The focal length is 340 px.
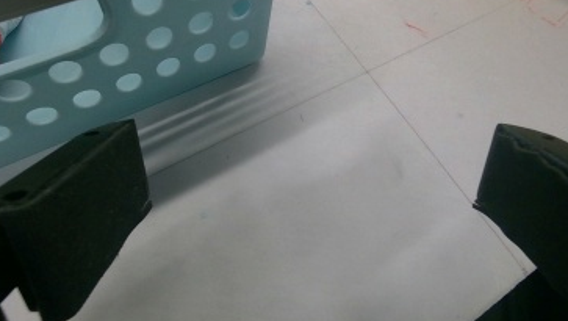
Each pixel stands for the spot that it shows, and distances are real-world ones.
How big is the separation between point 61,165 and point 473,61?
0.606ft

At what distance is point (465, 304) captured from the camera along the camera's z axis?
0.124 meters

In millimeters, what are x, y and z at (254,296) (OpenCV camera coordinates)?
(-10, 48, 119)

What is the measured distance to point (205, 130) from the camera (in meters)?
0.143

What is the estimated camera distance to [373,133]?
0.150 metres

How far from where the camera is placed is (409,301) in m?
0.123

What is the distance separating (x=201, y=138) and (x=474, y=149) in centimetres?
12.1

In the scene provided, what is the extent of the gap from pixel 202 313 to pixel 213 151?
61mm

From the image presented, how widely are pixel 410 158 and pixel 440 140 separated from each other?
1.9cm

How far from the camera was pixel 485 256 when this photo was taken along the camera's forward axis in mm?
132

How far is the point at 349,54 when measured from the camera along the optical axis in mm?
167

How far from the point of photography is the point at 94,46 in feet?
0.328

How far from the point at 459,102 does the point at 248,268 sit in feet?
0.409

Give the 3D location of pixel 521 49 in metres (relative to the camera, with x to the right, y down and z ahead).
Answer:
(0.129, -0.060, 0.181)

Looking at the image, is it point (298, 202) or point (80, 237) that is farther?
point (298, 202)

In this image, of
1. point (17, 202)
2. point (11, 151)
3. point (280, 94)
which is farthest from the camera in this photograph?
point (280, 94)

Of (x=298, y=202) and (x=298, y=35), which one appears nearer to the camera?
(x=298, y=202)

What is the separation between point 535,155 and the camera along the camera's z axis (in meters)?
0.068

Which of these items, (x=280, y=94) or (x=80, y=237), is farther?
(x=280, y=94)

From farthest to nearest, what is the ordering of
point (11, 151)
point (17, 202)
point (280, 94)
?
point (280, 94)
point (11, 151)
point (17, 202)

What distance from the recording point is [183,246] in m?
0.123

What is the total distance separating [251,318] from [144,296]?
0.037 meters

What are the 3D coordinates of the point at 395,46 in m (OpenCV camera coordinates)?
(0.057, -0.058, 0.172)
